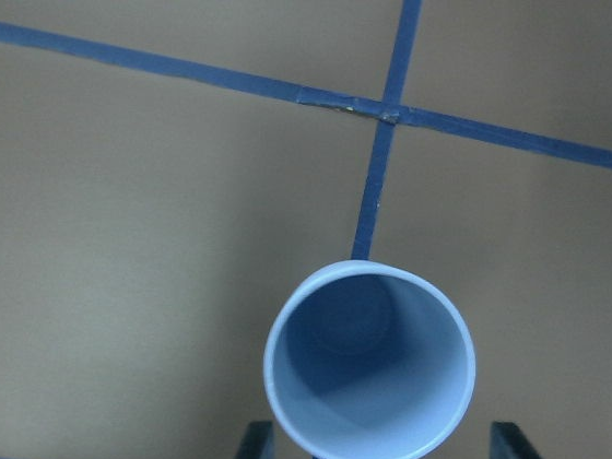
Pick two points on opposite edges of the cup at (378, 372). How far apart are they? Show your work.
Physical size ≈ 8.0 cm
Edges: (275, 320), (464, 415)
Size in the image = √((464 − 275)² + (415 − 320)²) = 212 px
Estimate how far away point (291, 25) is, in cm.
27.2
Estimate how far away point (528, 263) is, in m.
0.295
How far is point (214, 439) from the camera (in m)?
0.297
